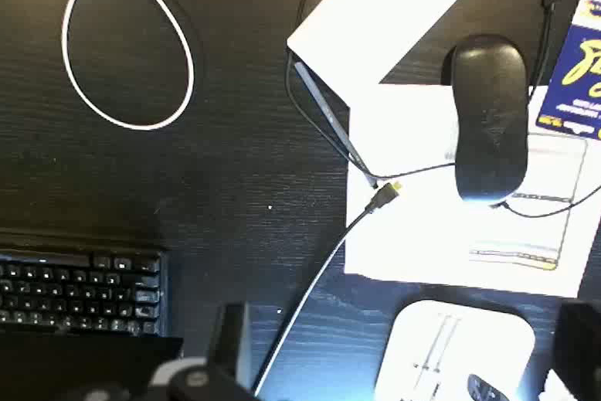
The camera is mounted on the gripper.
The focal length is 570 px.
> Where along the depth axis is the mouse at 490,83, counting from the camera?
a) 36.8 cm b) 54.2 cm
b
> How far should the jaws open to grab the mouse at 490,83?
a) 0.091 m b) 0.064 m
b
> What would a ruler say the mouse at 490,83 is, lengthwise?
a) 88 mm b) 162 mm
b
